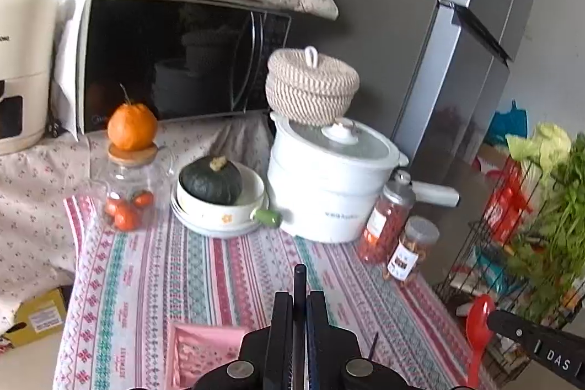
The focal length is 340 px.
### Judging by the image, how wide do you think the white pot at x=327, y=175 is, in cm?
Just about 20.8 cm.

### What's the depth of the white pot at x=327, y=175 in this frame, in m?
Estimated at 0.546 m.

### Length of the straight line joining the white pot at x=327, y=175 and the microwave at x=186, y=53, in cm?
Estimated: 36.5 cm.

